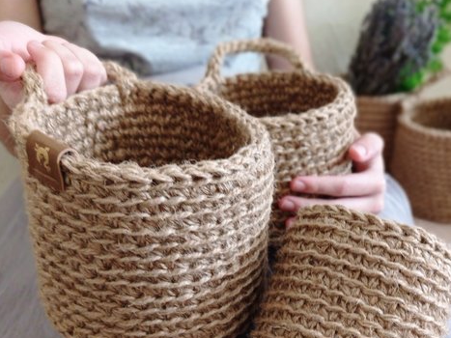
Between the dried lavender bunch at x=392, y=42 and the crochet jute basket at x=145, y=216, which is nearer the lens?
That would be the crochet jute basket.

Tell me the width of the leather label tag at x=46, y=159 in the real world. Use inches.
That'd be about 1.1 in.

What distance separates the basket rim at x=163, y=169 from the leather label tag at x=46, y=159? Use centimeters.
About 7.0 cm apart.

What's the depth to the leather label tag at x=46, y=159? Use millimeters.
Its depth is about 542 mm.

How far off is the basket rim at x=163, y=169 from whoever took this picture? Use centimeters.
The basket rim at x=163, y=169 sits about 54.4 cm away.

